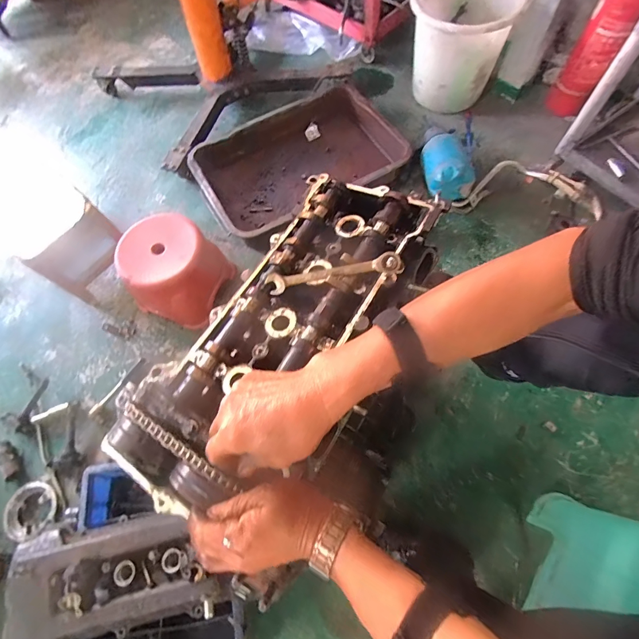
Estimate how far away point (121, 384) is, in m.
0.976
